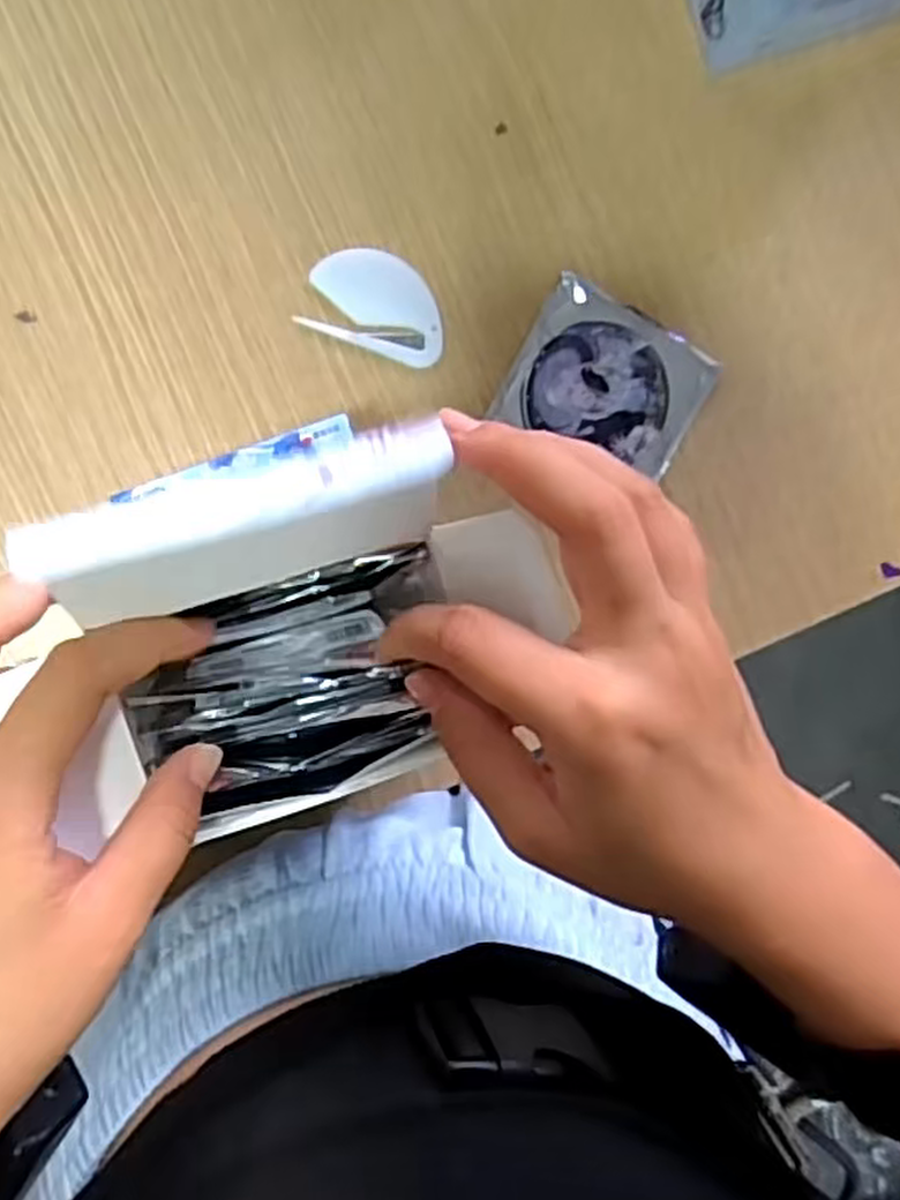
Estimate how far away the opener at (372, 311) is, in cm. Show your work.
Edge pixels: (307, 277), (444, 331)
Physical size ≈ 7.2 cm
Apparent size = √((444 − 307)² + (331 − 277)²) = 147 px
Focal length ≈ 900 px
Distance from the camera = focal length × physical size ÷ apparent size = 900 × 7.2 ÷ 147 = 44.1 cm
